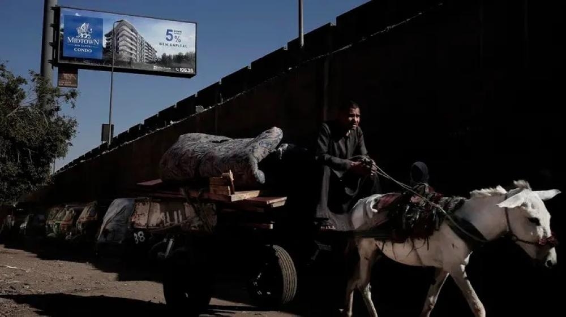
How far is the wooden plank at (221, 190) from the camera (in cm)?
684.0
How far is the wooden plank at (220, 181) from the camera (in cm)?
687.3
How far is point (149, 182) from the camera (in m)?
8.688
